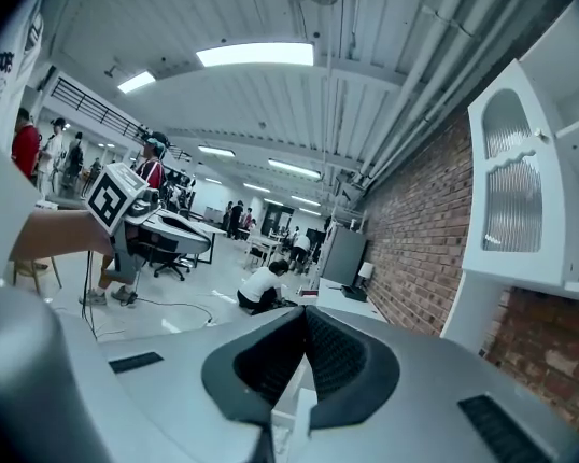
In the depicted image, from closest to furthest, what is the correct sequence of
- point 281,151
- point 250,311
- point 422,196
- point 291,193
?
point 422,196 < point 250,311 < point 281,151 < point 291,193

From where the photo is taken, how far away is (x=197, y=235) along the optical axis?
0.239 metres

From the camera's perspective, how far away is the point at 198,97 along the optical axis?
2232mm

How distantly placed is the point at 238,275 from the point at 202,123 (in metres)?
3.458

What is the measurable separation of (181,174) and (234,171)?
165.6 centimetres

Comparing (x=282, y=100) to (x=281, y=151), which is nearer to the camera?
(x=282, y=100)

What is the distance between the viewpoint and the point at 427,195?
1031 millimetres

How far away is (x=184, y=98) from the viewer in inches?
90.45

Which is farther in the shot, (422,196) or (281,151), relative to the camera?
(281,151)

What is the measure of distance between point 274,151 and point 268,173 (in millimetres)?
1405

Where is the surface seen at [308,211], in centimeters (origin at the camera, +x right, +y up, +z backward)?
(51.5, 55.1, -442.9)

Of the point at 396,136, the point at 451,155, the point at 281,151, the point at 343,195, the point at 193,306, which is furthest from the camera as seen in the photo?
the point at 343,195

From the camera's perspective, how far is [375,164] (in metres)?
2.176

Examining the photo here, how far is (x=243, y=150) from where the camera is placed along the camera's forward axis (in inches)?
152.00

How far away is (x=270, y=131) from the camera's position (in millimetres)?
2860

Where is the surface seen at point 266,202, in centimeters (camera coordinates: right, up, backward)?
(-68.2, 83.2, -471.5)

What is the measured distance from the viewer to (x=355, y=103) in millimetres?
1538

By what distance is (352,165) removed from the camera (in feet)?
9.153

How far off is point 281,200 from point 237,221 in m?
1.436

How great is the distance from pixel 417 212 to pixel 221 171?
16.646ft

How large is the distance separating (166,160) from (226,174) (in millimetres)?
2220

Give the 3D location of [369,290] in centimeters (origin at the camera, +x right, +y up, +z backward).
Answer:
(93.2, -70.0, -171.4)

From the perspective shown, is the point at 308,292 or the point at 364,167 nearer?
the point at 308,292
